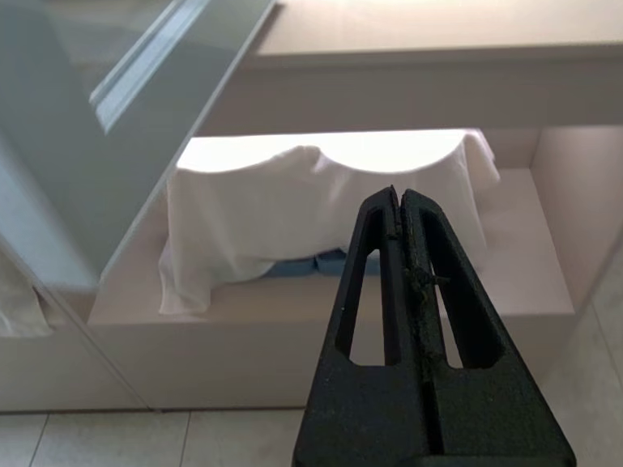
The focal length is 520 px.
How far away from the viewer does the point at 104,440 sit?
1.201 metres

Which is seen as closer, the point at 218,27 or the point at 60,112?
the point at 60,112

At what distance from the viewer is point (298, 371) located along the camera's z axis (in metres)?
1.032

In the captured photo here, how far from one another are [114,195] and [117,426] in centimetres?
107.1

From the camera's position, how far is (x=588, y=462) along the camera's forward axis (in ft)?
3.467

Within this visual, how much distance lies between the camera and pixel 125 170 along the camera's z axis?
31.4cm

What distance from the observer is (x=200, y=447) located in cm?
116.9

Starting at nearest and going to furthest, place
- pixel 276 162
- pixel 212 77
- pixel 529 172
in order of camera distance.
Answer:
pixel 212 77
pixel 276 162
pixel 529 172

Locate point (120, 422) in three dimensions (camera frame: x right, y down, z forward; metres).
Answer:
(-0.431, 0.429, 1.221)

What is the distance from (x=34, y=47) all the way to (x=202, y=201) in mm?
566

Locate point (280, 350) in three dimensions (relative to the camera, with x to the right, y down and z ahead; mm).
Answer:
(-55, 214, 966)

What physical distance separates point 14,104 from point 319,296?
0.703 meters

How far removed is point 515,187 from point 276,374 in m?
0.603

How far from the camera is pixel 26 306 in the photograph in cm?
92.1

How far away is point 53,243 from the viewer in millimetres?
276

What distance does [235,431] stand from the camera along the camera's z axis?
1.181m

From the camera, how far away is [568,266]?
85.8cm

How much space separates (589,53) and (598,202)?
1.103ft

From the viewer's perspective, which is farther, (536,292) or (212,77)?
(536,292)

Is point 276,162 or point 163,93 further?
point 276,162

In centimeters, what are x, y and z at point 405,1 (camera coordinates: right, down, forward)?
(9.7, -23.9, 53.3)

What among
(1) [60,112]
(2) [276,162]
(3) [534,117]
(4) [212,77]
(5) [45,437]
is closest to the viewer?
(1) [60,112]

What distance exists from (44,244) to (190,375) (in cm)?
84.4
